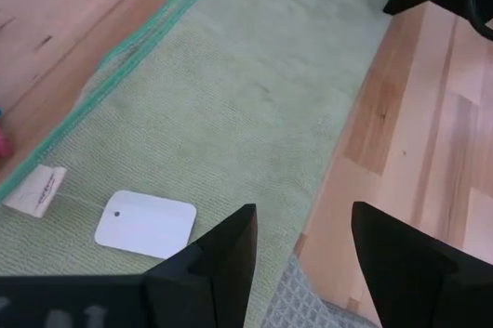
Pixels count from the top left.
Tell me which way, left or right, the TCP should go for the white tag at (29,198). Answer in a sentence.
For alignment with the white tag at (29,198), the direction of travel is left.
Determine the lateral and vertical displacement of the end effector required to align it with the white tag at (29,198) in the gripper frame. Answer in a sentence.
In the gripper's own frame, pointing the fingers straight at the white tag at (29,198) calls for a shift of 15.4 cm left and 2.3 cm down.
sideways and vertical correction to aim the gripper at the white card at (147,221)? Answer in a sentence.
The end effector points straight at the white card at (147,221) after shifting 8.9 cm left and 4.1 cm down.
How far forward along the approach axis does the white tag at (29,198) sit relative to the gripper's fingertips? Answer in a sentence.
The gripper's remaining advance to be level with the white tag at (29,198) is 6.0 cm.
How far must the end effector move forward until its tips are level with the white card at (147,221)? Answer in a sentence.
Projected onto the approach axis, the distance from the fingertips to the white card at (147,221) comes to 6.4 cm.
